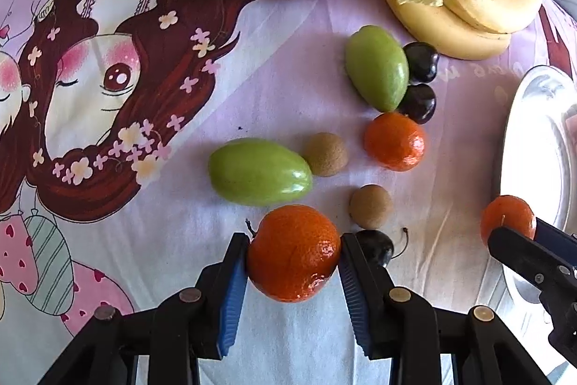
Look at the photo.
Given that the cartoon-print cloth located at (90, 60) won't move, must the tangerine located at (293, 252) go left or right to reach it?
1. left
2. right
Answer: 1
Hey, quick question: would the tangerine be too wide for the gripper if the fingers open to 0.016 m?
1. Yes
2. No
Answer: 1
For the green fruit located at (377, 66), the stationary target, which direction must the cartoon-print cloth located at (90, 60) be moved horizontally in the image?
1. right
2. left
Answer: 1
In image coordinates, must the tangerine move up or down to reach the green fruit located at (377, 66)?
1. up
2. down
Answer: 1
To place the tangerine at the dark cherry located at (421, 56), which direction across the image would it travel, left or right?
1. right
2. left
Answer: 1
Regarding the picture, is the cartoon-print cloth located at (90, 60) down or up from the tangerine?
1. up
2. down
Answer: 1
